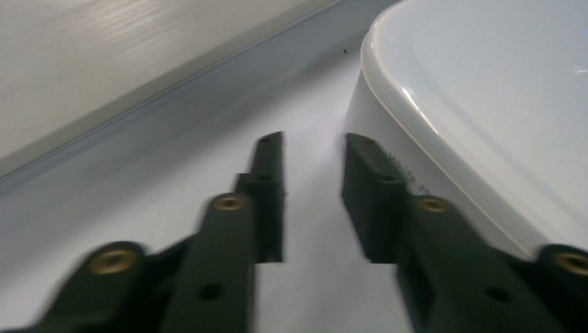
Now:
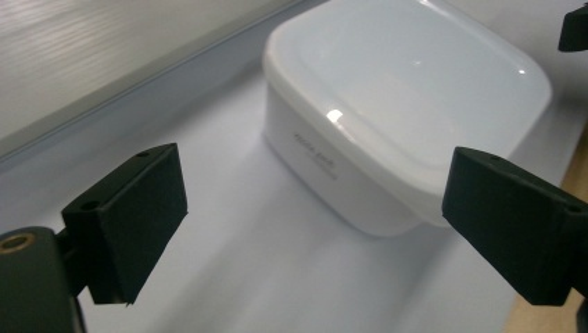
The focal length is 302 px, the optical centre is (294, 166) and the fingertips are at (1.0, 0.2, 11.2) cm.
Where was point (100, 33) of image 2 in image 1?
[163, 12]
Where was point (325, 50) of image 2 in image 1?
[443, 46]
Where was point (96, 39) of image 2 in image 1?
[158, 18]
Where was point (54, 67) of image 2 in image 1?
[112, 50]
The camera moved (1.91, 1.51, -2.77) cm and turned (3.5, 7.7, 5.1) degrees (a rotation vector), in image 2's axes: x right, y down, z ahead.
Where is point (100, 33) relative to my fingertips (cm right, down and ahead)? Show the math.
Same point in image 1: (163, 12)
Lens distortion: small
Corrected for the turn = (163, 12) rotated by (-3.5, -7.7, -5.1) degrees = (103, 39)
Disparity in y = 39 - 33 = 6 px, too small to triangulate
Estimated depth ≈ 18.6 cm
Right of the camera ≈ -12.1 cm
Down from the camera ≈ -8.3 cm
From the fingertips = (right, down, depth) - fingertips = (-12.1, -8.3, 18.6) - (1.0, 0.2, 11.2) = (-13.1, -8.5, 7.4) cm
Between the fingers? no
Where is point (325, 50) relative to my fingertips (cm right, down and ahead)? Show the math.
Same point in image 1: (443, 46)
Lens distortion: small
Corrected for the turn = (443, 46) rotated by (-3.5, -7.7, -5.1) degrees = (383, 62)
Disparity in x = 383 - 325 = 58 px
Pixels from centre = 383 - 294 = 89 px
Depth = (focal length × move right - pixels from centre × move ahead) / disparity = (302 × 1.91 - 89 × (-2.77)) / 58 = (576.82 - (-246.53)) / 58 = 823.35 / 58 = 14.2 cm
Right of the camera = (x - centre x) × depth / focal length = (325 - 294) × 14.2 / 302 = 1.5 cm
Down from the camera = (y - centre y) × depth / focal length = (50 - 166) × 14.2 / 302 = -5.5 cm
From the fingertips = (right, down, depth) - fingertips = (1.5, -5.5, 14.2) - (1.0, 0.2, 11.2) = (0.5, -5.7, 3.0) cm
Between the fingers? no
